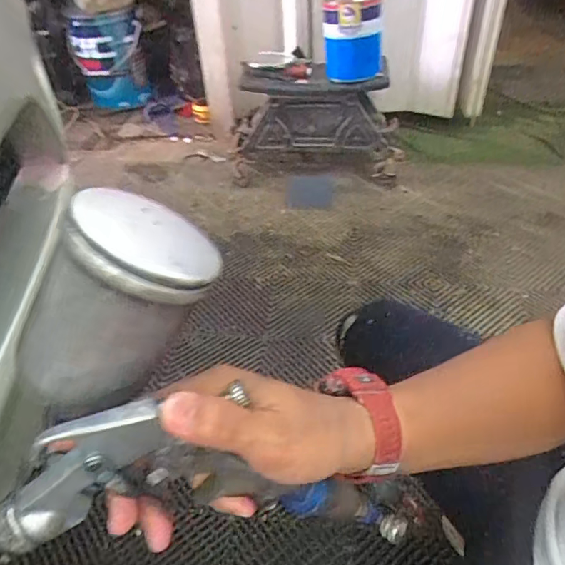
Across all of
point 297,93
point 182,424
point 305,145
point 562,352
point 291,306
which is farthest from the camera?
point 305,145

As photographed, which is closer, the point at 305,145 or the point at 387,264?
the point at 387,264

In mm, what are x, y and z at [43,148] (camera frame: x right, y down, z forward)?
(-274, -154, 556)

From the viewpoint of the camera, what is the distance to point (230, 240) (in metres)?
1.375

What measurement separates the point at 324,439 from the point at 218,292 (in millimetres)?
959

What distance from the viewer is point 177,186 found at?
1.631 meters

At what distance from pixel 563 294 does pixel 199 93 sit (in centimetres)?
154.1

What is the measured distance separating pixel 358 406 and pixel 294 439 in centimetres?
7.4

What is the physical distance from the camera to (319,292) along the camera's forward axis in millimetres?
1261

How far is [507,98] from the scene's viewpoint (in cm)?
197.0

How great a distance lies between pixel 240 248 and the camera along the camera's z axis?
133.6 centimetres

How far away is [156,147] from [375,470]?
1903mm

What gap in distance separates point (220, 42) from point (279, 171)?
446 mm

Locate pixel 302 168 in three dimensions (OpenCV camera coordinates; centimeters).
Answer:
(6.8, -37.9, 161.7)

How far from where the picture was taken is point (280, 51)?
1.591 metres

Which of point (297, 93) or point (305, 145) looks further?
point (305, 145)

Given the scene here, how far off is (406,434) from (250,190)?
53.74 inches

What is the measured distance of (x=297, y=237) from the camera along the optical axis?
1376 millimetres

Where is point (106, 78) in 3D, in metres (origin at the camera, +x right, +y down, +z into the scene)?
(-0.768, -0.892, 2.119)

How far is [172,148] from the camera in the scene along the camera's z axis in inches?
78.13

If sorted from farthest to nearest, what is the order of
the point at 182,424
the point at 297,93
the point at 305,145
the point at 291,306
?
the point at 305,145
the point at 297,93
the point at 291,306
the point at 182,424

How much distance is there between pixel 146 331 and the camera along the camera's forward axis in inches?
9.28

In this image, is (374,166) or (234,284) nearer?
(234,284)
